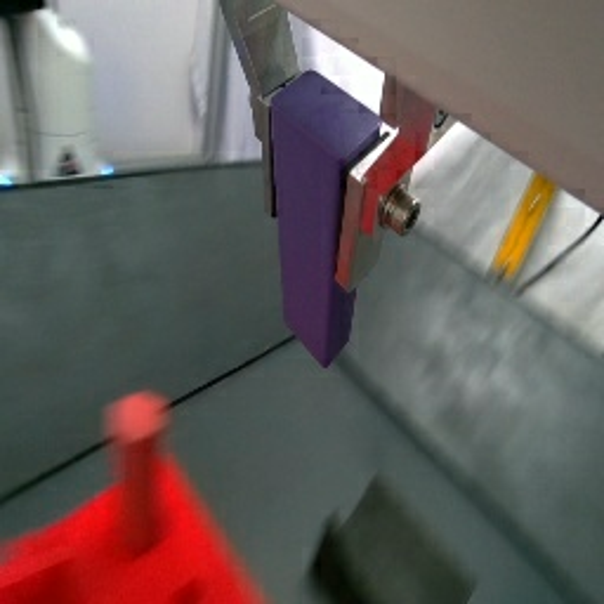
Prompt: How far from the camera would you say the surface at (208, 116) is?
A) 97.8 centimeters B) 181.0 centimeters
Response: A

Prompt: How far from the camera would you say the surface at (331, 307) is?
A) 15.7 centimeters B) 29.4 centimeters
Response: A

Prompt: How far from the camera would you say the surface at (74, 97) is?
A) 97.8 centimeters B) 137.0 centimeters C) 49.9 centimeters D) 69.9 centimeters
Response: C

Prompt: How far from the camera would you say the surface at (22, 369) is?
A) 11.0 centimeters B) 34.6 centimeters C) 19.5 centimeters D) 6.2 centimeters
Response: B

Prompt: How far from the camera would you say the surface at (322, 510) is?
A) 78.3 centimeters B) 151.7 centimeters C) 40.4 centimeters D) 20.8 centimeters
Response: C

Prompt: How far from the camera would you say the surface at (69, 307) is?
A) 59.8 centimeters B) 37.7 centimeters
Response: B

